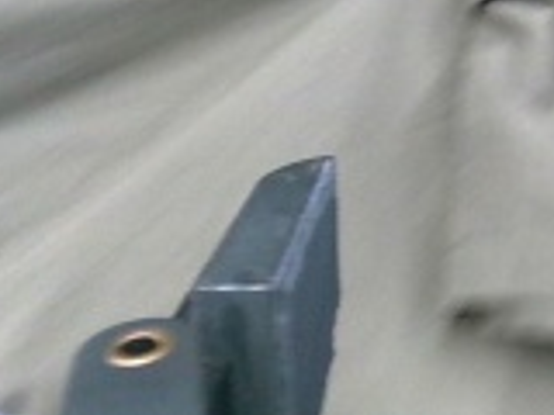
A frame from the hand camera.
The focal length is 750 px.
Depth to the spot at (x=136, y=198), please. ~0.293 m
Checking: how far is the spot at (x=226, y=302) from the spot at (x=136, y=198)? ~0.225 m
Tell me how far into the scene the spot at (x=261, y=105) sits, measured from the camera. ~0.310 m
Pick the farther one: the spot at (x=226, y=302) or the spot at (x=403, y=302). the spot at (x=403, y=302)
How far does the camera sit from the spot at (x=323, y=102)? ~0.303 m
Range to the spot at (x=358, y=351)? ~0.250 m
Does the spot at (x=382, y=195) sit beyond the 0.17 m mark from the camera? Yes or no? yes
